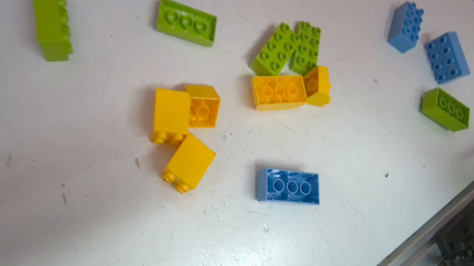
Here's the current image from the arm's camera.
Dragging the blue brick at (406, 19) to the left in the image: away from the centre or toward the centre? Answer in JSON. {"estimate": "toward the centre"}
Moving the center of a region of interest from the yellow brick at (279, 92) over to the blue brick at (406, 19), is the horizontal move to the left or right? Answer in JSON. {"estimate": "right"}
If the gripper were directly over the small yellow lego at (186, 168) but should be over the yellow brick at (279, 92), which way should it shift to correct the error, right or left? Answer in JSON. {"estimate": "right"}
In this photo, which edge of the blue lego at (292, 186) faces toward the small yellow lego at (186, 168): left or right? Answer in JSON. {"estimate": "left"}
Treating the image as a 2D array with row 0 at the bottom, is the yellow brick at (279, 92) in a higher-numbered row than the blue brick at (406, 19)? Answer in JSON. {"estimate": "no"}
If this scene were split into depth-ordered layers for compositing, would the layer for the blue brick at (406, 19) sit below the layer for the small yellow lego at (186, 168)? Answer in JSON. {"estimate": "yes"}
